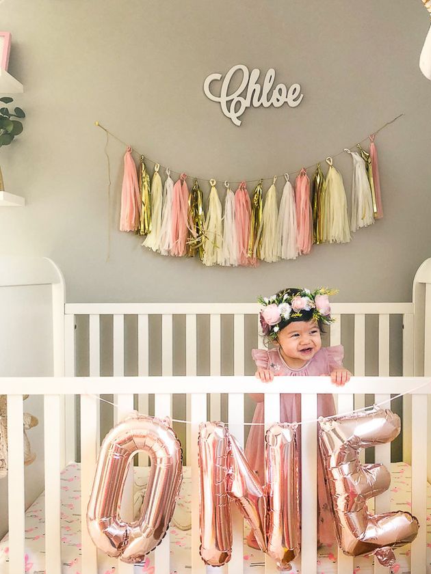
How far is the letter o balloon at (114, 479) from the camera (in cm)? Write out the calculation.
Edge pixels: (155, 417), (120, 560)
True size: about 30.4 cm
Apparent size = sqrt((155 - 120)^2 + (560 - 417)^2) = 147 px
Focal length: about 660 px
Depth = focal length * true size / apparent size = 660 * 30.4 / 147 = 136.5 cm
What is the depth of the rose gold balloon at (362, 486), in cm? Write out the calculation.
Edge pixels: (354, 411), (383, 566)
True size: about 33.2 cm
Apparent size = sqrt((383 - 354)^2 + (566 - 411)^2) = 158 px
Depth = focal length * true size / apparent size = 660 * 33.2 / 158 = 138.7 cm
